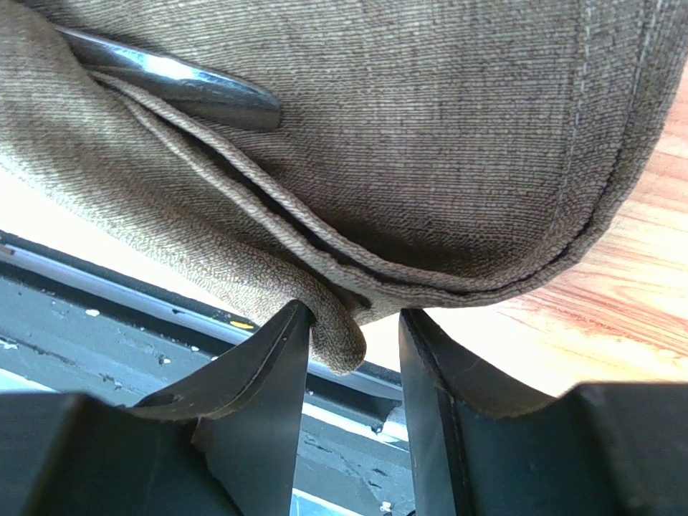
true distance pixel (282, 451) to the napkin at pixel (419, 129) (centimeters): 7.8
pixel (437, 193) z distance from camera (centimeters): 12.0
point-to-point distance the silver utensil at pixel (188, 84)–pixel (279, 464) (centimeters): 9.6
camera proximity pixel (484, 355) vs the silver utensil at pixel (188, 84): silver utensil at pixel (188, 84)
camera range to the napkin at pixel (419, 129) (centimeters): 11.2
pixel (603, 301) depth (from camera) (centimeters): 13.1
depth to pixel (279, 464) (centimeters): 9.1
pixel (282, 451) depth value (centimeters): 8.9
